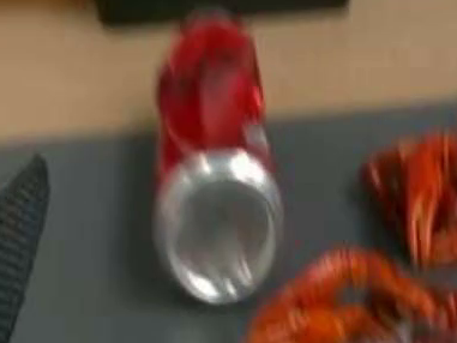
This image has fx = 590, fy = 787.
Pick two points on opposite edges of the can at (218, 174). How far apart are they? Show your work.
Physical size ≈ 14.5 cm
Opposite edges: (218, 13), (218, 304)
Size in pixels = 304 - 13 = 291 px
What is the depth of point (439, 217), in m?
0.278
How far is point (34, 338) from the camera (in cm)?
23.8
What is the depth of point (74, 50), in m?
0.446
